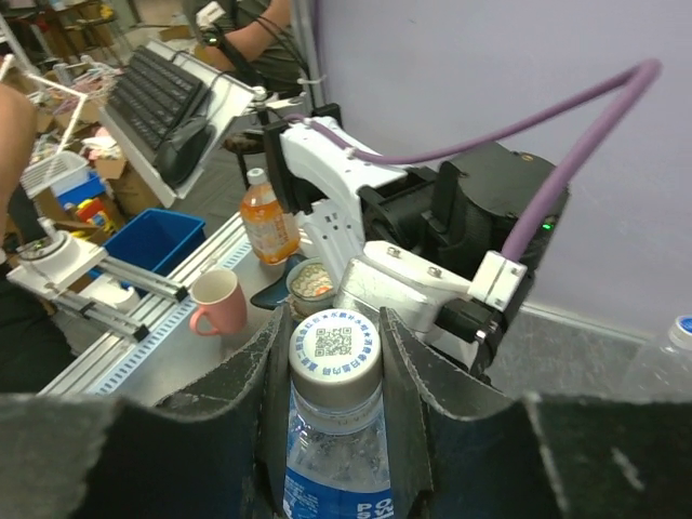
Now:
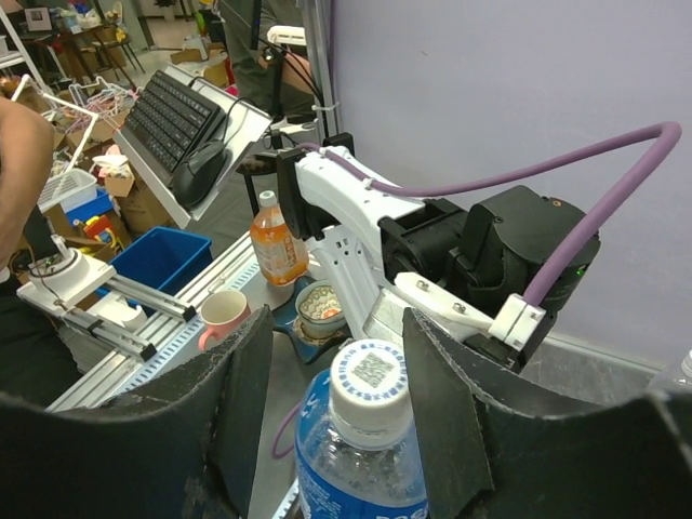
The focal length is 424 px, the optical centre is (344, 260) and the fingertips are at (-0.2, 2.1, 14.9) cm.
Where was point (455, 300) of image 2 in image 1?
[429, 264]
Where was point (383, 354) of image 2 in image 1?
[346, 324]
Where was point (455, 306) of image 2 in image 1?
[430, 270]
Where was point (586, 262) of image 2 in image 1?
[554, 213]
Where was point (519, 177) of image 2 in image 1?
[496, 138]
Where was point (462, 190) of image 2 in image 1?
[442, 155]
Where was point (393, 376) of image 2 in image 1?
[356, 347]
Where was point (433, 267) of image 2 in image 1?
[408, 235]
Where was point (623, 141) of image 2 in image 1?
[599, 89]
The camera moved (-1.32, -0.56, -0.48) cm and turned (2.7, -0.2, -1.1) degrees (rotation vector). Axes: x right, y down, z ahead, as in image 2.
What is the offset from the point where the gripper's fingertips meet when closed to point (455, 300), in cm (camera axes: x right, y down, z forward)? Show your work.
In image 1: (429, 264)
Lens distortion: small
Without the rotation = (429, 264) rotated by (-2.7, 0.2, 1.1) degrees = (430, 286)
Shift in x = 430 − 455 = -25 px
Pixels from centre = 430 − 344 = 86 px
Depth = (focal length × move right − pixels from centre × move ahead) / shift = (424 × (-1.32) − 86 × (-0.48)) / (-25) = (-559.68 − (-41.28)) / (-25) = -518.4 / (-25) = 20.7 cm
Right of the camera = (x − centre x) × depth / focal length = (455 − 344) × 20.7 / 424 = 5.4 cm
Down from the camera = (y − centre y) × depth / focal length = (300 − 260) × 20.7 / 424 = 2.0 cm
From the fingertips = (right, down, depth) − fingertips = (5.4, 2.0, 20.7) − (-0.2, 2.1, 14.9) = (5.6, -0.1, 5.8) cm
Between the fingers? no
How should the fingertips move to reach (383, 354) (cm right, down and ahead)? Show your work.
In image 1: (346, 324)
Lens distortion: small
Without the rotation = (346, 324) rotated by (-2.7, 0.2, 1.1) degrees = (346, 345)
Shift in x = 346 − 383 = -37 px
Pixels from centre = 346 − 344 = 2 px
Depth = (focal length × move right − pixels from centre × move ahead) / shift = (424 × (-1.32) − 2 × (-0.48)) / (-37) = (-559.68 − (-0.96)) / (-37) = -558.72 / (-37) = 15.1 cm
Right of the camera = (x − centre x) × depth / focal length = (383 − 344) × 15.1 / 424 = 1.4 cm
Down from the camera = (y − centre y) × depth / focal length = (354 − 260) × 15.1 / 424 = 3.3 cm
From the fingertips = (right, down, depth) − fingertips = (1.4, 3.3, 15.1) − (-0.2, 2.1, 14.9) = (1.6, 1.2, 0.2) cm
Between the fingers? yes
